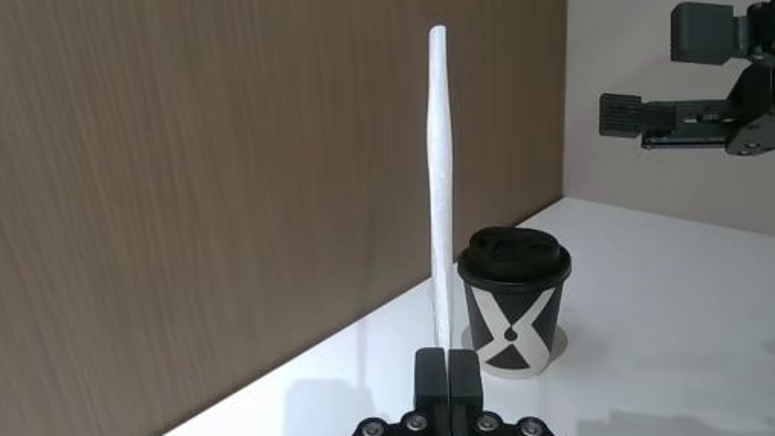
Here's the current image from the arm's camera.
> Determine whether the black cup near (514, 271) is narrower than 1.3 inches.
Nope.
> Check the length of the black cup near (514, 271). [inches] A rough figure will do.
Roughly 5 inches.
